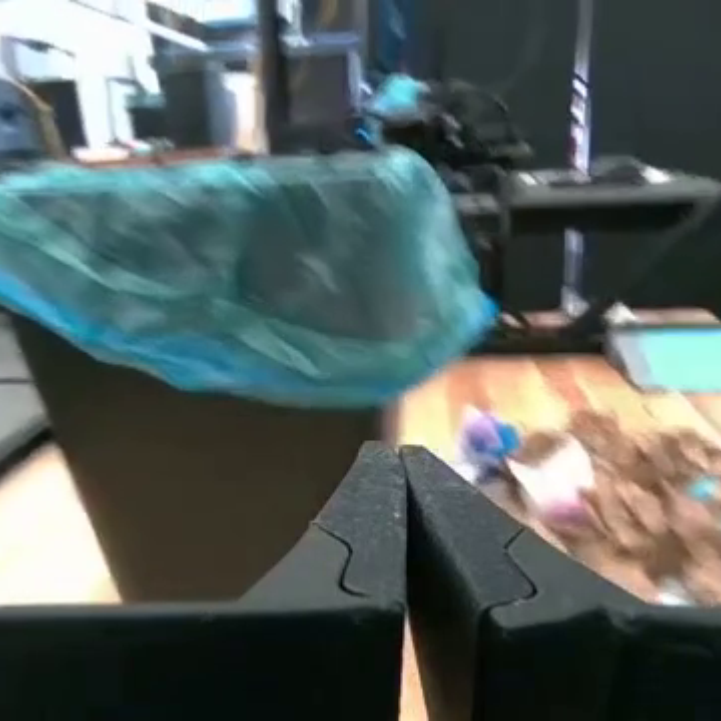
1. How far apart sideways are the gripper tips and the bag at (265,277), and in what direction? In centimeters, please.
left: 4.1
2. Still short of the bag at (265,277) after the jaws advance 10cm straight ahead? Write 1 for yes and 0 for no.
1
